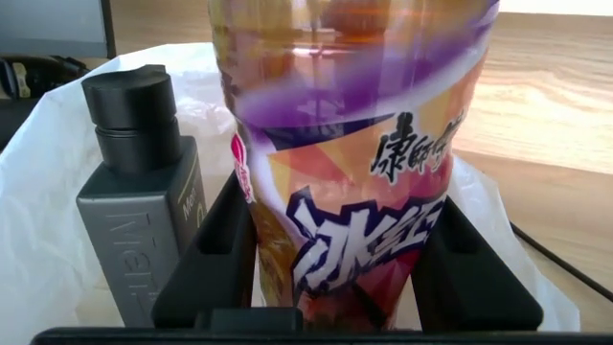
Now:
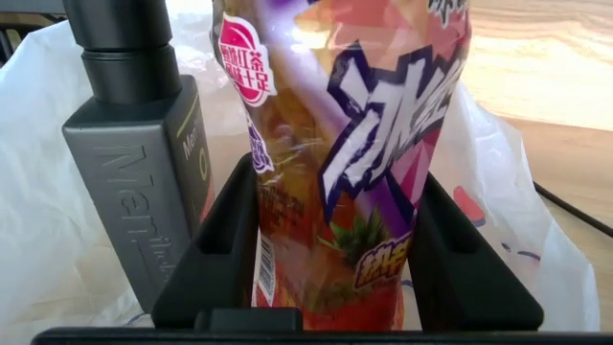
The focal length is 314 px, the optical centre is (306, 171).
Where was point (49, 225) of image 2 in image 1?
[52, 274]
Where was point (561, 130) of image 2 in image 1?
[541, 169]
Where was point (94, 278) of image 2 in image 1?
[91, 322]
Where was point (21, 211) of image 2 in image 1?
[28, 262]
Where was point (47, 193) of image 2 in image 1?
[52, 243]
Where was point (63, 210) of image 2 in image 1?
[66, 258]
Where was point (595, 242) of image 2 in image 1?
[570, 284]
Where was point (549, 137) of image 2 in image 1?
[530, 176]
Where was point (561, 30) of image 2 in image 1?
[536, 78]
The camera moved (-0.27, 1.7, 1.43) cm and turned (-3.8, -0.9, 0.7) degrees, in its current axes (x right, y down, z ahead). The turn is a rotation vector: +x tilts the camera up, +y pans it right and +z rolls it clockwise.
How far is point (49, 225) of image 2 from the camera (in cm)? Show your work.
In image 1: (52, 274)
Lens distortion: small
With the camera's turn undone = (52, 274) rotated by (3.8, 0.9, -0.7) degrees = (66, 253)
Shift in y = 253 − 225 = 28 px
Pixels from centre = 253 − 171 = 82 px
Depth = (focal length × move down − pixels from centre × move ahead) ÷ shift = (314 × 1.7 − 82 × 1.43) ÷ 28 = (533.8 − 117.26) ÷ 28 = 416.54 ÷ 28 = 14.9 cm
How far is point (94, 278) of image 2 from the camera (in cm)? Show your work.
In image 1: (91, 322)
Lens distortion: small
With the camera's turn undone = (91, 322) rotated by (3.8, 0.9, -0.7) degrees = (106, 298)
Shift in y = 298 − 278 = 20 px
Pixels from centre = 298 − 171 = 127 px
Depth = (focal length × move down − pixels from centre × move ahead) ÷ shift = (314 × 1.7 − 127 × 1.43) ÷ 20 = (533.8 − 181.61) ÷ 20 = 352.19 ÷ 20 = 17.6 cm
